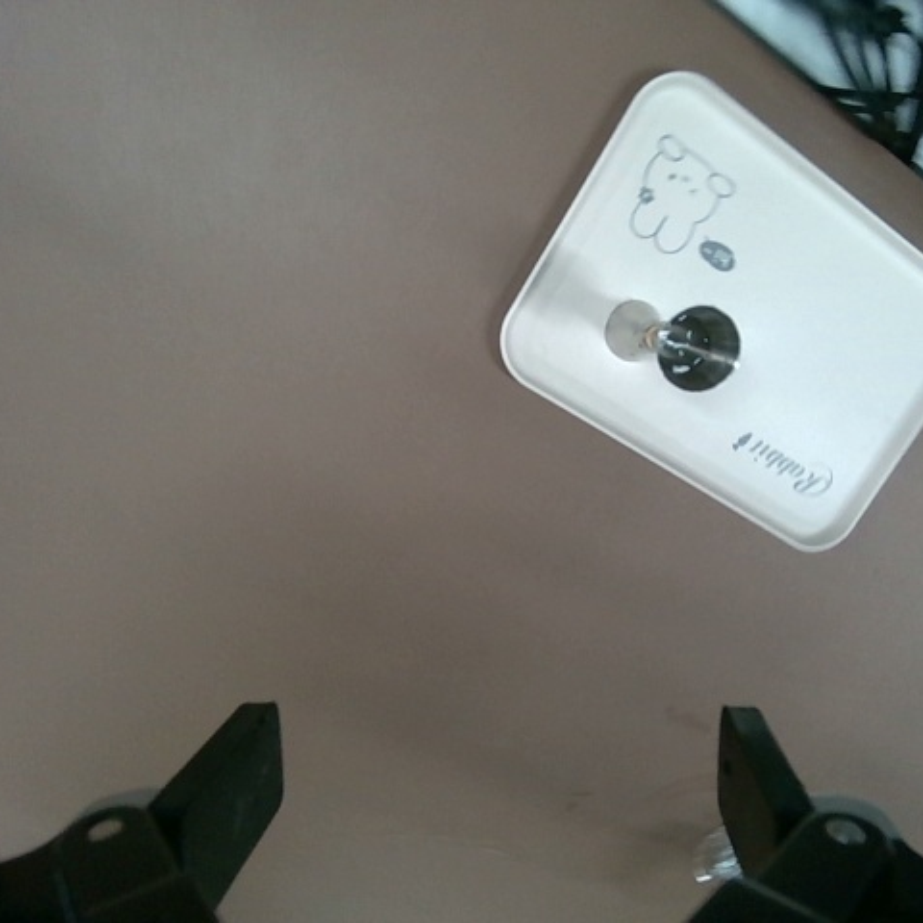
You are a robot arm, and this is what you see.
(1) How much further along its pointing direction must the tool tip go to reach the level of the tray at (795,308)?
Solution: 370 mm ahead.
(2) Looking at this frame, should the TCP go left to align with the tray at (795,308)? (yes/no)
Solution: no
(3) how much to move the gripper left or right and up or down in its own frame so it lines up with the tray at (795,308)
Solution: It's 184 mm right and 143 mm up.
